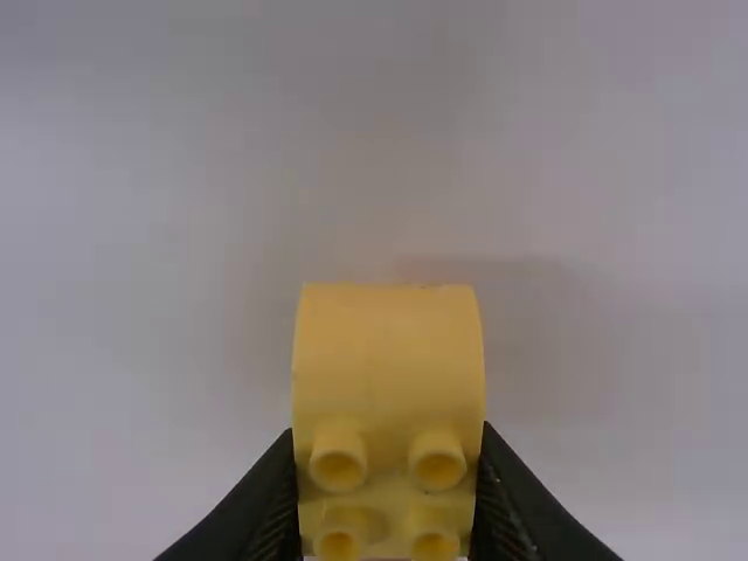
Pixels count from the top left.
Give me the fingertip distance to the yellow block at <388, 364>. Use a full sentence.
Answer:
Measured from the fingertips, the yellow block at <388, 364> is 1.0 inches away.
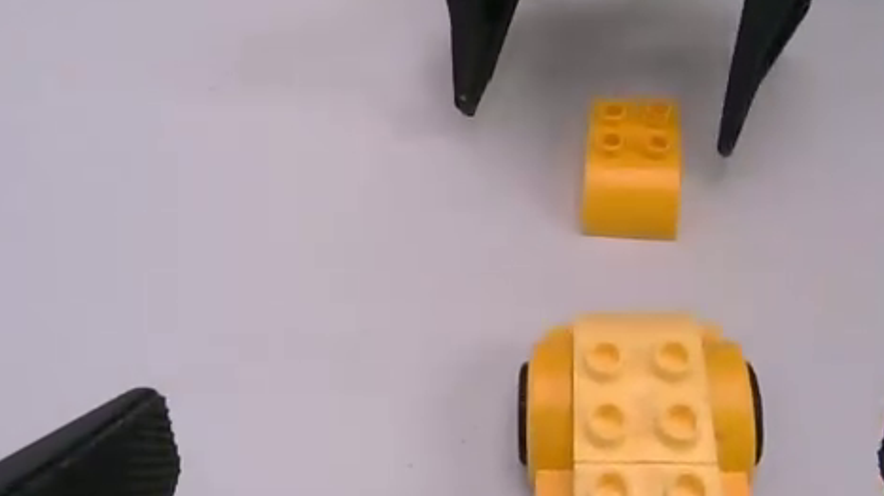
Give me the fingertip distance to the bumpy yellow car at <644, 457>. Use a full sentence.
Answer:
Measured from the fingertips, the bumpy yellow car at <644, 457> is 3.2 inches away.
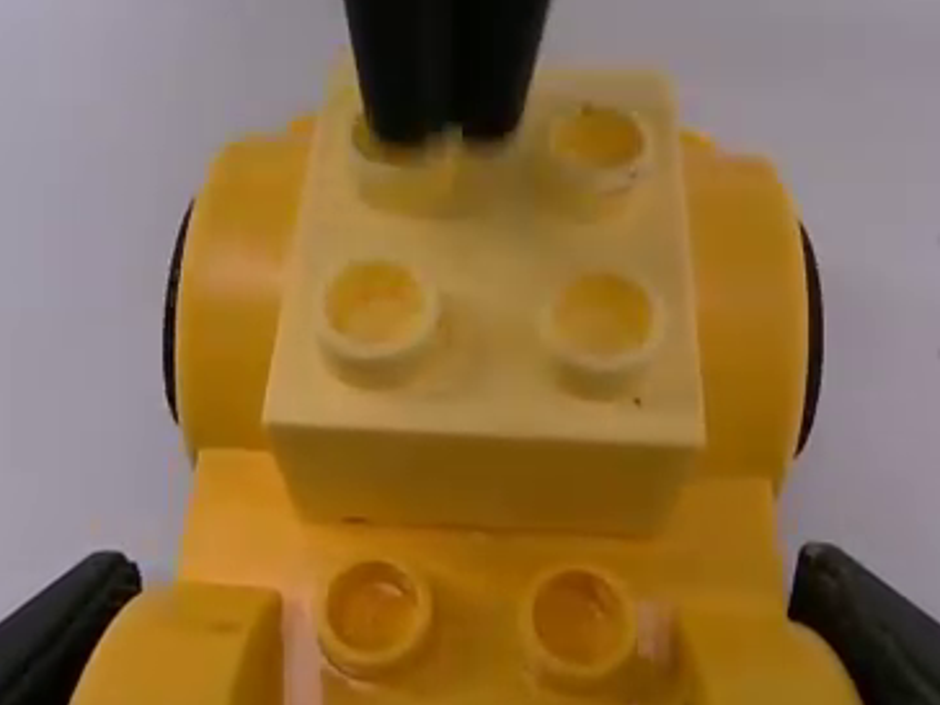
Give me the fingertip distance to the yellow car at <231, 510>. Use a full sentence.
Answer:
Measured from the fingertips, the yellow car at <231, 510> is 0.9 inches away.
